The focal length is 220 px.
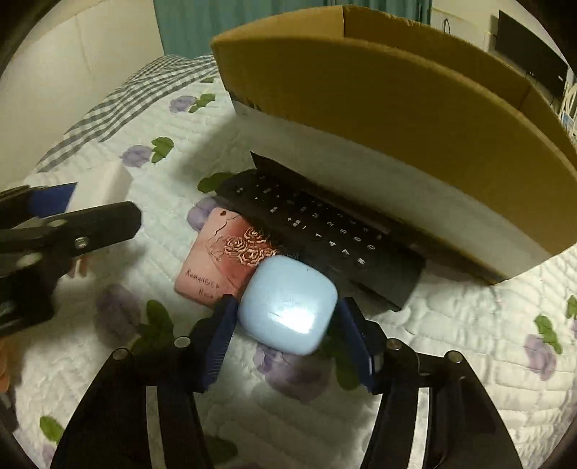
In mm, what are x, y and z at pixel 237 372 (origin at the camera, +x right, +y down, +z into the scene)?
(-29, 74, 109)

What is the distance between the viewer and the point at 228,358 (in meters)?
0.114

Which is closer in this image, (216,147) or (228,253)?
(228,253)

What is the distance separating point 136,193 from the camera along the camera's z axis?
0.172 m

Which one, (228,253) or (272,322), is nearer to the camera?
(272,322)

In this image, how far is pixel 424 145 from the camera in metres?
0.070

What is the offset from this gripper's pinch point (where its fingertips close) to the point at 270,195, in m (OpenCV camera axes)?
(-0.013, -0.068, 0.018)

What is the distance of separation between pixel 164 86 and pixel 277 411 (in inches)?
16.39

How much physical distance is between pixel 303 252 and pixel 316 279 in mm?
17

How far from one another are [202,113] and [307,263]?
0.746 ft

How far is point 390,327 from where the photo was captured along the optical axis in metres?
0.106

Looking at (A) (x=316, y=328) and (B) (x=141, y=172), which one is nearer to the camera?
(A) (x=316, y=328)

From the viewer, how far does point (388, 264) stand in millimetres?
110

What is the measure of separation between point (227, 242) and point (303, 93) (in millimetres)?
100

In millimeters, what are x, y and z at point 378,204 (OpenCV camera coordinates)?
(51, -21, 116)

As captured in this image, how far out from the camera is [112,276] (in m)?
0.130

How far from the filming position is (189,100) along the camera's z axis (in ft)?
0.792

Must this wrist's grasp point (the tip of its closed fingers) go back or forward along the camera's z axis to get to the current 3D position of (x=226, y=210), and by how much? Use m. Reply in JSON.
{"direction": "forward", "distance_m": 0.023}

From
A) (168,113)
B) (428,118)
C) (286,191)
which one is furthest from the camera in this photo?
(168,113)

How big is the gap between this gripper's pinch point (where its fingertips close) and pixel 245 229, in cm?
5.6

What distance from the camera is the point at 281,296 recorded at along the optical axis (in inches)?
4.33

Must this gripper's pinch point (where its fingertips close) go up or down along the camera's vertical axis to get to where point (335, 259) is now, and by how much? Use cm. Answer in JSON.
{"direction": "up", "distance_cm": 2.7}

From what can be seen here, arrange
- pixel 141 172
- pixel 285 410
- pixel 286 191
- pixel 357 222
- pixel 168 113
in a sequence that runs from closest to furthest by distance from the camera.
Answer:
pixel 285 410 → pixel 357 222 → pixel 286 191 → pixel 141 172 → pixel 168 113

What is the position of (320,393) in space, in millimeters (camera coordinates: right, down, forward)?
(17, 79, 97)

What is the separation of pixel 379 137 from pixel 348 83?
26 mm

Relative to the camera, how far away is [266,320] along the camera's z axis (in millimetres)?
105
